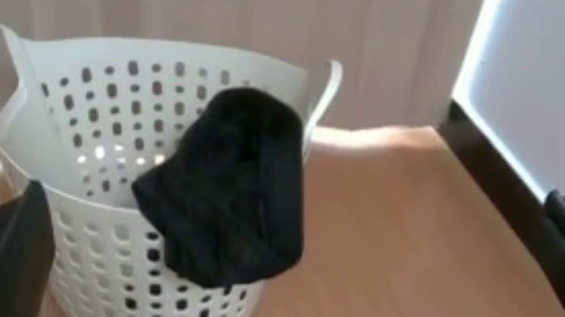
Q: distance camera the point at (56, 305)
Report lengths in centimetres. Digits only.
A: 98.5
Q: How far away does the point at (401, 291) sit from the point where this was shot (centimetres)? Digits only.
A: 108.9
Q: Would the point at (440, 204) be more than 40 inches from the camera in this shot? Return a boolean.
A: true
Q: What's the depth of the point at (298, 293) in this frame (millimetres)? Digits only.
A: 1059
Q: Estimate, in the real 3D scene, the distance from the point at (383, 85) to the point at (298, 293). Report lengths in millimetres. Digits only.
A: 500
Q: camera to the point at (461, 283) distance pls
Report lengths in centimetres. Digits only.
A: 112.3
